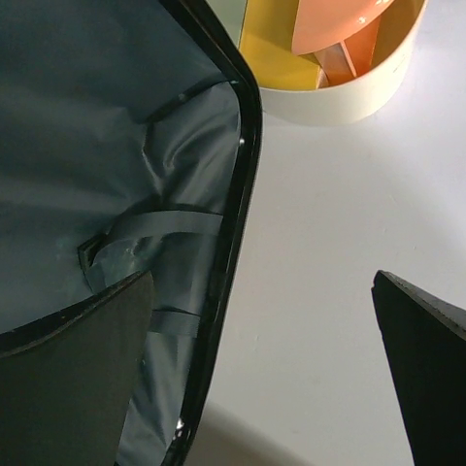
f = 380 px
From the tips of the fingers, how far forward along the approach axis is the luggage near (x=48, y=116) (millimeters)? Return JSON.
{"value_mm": 151}
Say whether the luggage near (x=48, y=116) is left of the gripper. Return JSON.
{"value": true}
